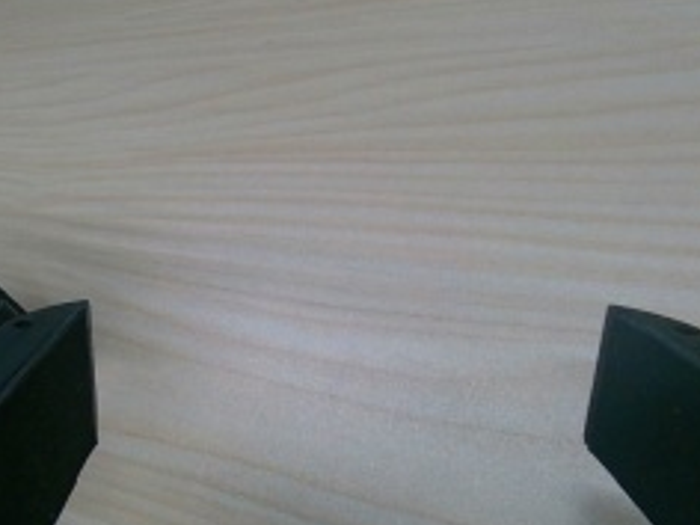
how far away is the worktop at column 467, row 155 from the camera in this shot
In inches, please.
Maybe 7.0 in.
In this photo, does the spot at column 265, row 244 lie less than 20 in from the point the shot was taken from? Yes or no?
Yes.
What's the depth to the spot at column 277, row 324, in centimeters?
15.4 cm.
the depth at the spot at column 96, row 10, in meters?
It's about 0.336 m away.
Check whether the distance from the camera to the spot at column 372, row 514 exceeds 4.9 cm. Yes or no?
Yes.
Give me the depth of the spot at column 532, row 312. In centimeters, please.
Approximately 13.9 cm.
